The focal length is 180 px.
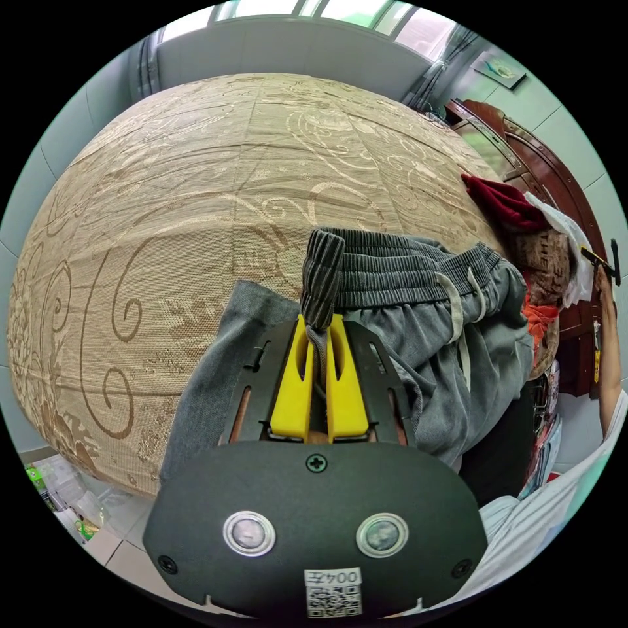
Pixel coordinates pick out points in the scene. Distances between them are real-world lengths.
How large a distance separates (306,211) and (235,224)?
9.5 centimetres

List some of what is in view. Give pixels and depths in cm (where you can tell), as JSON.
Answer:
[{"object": "gray pants", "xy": [418, 326]}, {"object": "beige patterned bedspread", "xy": [196, 183], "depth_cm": 19.5}, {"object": "white garment", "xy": [577, 233]}]

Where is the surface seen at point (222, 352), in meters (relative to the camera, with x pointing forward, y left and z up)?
(0.148, 0.082, -0.029)

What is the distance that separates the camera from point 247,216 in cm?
20.1

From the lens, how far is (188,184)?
191 millimetres

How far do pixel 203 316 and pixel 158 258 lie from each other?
102mm

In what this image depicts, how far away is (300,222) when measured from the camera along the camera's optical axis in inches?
8.55

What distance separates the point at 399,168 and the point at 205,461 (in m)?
0.547

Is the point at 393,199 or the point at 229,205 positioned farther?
the point at 393,199

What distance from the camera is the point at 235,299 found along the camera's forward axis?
16.8cm

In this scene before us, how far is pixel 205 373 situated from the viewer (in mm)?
140

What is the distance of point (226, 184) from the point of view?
0.205 meters

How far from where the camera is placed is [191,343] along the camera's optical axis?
15.8 centimetres

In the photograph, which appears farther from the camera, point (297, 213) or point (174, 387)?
point (297, 213)

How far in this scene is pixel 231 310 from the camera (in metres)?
0.165

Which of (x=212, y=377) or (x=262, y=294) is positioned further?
(x=262, y=294)

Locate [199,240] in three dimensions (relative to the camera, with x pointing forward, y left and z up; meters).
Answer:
(0.181, 0.136, 0.092)

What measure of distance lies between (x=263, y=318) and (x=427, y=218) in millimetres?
369
